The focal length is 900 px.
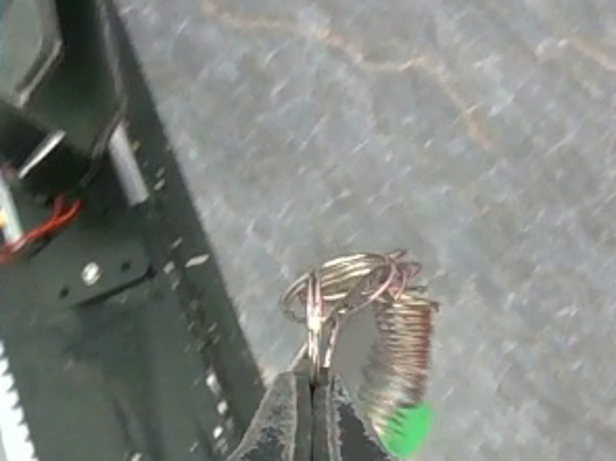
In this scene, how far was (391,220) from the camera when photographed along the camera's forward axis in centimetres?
55.2

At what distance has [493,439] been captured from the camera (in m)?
0.498

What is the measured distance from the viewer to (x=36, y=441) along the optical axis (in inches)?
20.56

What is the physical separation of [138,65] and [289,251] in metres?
0.170

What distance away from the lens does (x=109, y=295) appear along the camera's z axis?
548mm

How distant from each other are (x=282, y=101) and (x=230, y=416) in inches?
8.10

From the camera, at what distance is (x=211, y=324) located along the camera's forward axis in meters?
0.545

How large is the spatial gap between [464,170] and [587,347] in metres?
0.131

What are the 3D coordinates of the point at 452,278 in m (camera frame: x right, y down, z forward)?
(0.086, 0.029, 0.535)

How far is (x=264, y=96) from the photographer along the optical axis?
59.2 centimetres

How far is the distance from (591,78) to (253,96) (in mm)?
216

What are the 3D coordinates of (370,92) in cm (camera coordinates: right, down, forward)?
(4.1, -8.8, 58.5)

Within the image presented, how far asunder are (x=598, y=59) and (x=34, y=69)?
47.4 centimetres

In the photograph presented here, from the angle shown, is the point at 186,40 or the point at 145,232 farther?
the point at 186,40

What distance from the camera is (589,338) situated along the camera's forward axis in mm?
513

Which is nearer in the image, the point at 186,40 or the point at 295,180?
the point at 295,180

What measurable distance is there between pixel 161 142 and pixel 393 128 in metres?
0.151

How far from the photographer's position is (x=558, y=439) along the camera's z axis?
0.495m

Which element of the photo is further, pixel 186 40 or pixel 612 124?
pixel 186 40

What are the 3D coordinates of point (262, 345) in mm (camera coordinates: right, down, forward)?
(-27, 69, 533)

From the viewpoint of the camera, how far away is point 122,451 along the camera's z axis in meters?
0.515
